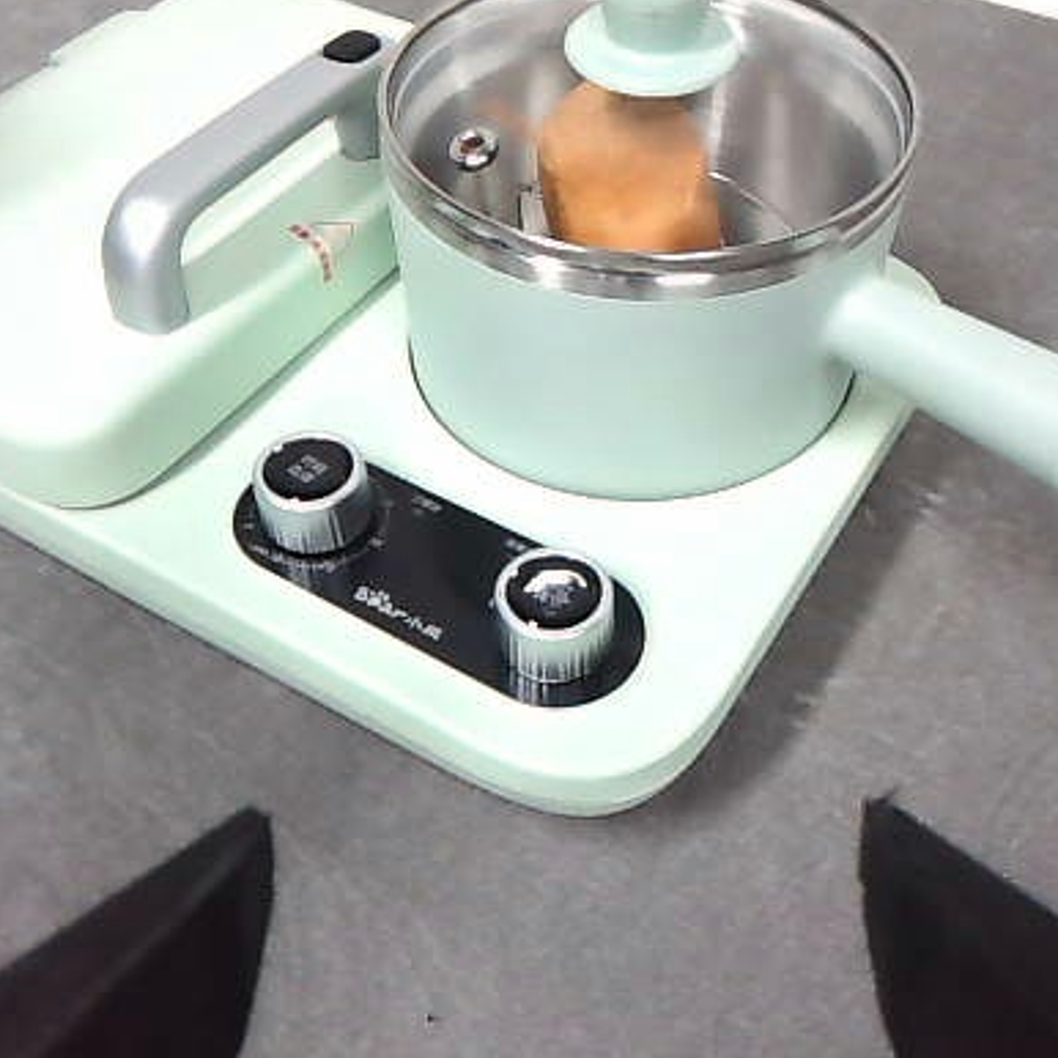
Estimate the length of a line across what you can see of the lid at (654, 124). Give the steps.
Real size ≈ 15.0 cm
Opposite edges: (412, 209), (883, 45)
Apparent size = √((883 − 412)² + (209 − 45)²) = 499 px
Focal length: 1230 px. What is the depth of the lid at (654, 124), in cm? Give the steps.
Distance = focal length × real size ÷ apparent size = 1230 × 15.0 ÷ 499 = 37.0 cm
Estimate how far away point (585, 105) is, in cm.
36.0
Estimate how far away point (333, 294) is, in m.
0.422
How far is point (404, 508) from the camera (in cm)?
37.6
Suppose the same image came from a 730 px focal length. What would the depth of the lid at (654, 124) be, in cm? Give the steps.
Distance = focal length × real size ÷ apparent size = 730 × 15.0 ÷ 499 = 21.9 cm
